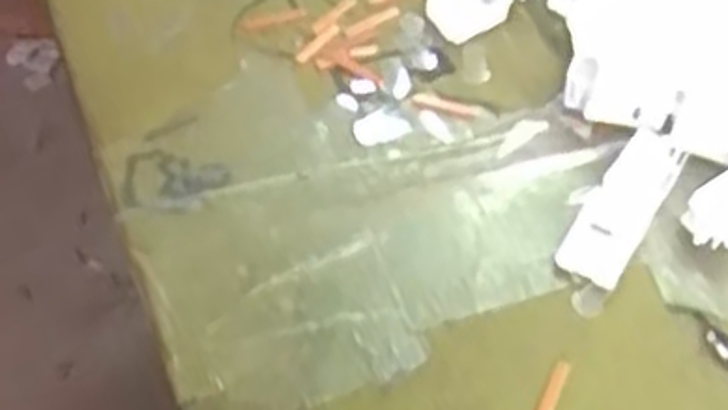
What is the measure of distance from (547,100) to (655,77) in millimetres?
36

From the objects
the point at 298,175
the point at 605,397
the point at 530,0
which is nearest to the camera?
the point at 605,397

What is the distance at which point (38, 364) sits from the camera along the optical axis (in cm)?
121.8

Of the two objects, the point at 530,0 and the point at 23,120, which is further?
the point at 23,120

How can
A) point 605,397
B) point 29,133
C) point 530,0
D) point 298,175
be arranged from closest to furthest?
point 605,397
point 298,175
point 530,0
point 29,133

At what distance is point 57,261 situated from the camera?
1.291 m

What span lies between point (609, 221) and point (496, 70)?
0.245ft

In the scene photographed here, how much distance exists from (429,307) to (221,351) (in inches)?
2.39

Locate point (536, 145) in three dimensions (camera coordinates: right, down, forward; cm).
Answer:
(5.6, -1.9, 39.9)

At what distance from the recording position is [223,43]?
0.419 meters

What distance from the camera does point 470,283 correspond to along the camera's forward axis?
36.2cm

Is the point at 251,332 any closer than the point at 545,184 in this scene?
Yes

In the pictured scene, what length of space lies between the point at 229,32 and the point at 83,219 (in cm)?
94.4

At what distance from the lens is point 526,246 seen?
1.221 ft

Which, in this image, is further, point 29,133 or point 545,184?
point 29,133

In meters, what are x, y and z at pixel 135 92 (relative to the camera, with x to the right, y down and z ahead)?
(-0.073, -0.036, 0.406)

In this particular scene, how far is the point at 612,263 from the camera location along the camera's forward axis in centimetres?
36.6

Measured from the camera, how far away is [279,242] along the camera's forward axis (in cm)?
36.8

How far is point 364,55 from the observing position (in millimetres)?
422

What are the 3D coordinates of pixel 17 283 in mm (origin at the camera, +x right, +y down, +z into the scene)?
(-348, 80, 1271)

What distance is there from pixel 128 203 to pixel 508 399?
0.128m

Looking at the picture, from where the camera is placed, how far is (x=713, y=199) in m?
0.371

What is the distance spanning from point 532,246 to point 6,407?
0.927 m
